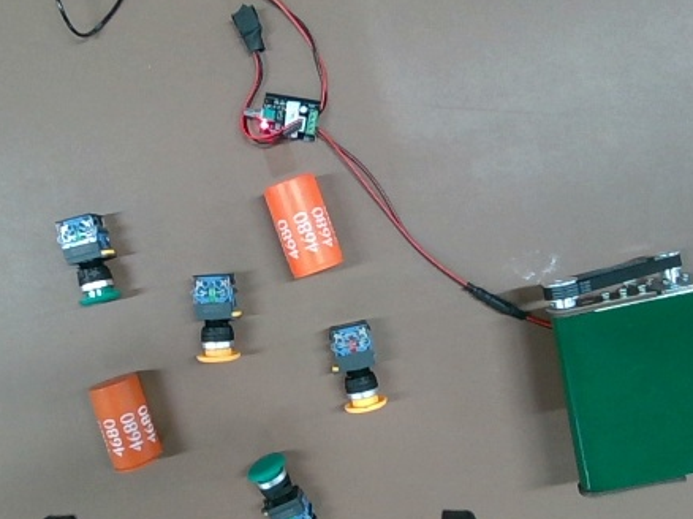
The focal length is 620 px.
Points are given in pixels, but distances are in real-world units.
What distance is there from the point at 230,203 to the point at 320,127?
10.5cm

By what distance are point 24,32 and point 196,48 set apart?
0.513ft

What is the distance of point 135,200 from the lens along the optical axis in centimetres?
55.0

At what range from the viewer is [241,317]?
0.56 meters

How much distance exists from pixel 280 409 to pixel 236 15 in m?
0.35

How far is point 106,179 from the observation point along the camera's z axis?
1.798 feet

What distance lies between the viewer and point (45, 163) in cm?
54.5

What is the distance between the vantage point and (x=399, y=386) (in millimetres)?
565

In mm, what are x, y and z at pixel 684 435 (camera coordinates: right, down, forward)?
(269, 141, 498)

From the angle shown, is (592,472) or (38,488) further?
(38,488)

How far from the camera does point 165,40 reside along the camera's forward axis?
542 mm

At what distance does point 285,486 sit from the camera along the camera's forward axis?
544mm

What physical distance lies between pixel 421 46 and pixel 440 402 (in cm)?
31.8

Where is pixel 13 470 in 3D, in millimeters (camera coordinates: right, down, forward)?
(-324, 205, 560)

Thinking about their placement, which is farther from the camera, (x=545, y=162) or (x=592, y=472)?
(x=545, y=162)

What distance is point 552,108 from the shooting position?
55.4 centimetres

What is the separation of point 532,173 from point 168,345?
1.193 ft

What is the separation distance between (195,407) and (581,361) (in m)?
0.34

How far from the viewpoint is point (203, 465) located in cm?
56.5

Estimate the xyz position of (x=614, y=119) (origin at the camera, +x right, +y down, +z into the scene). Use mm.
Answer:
(232, -121, 555)
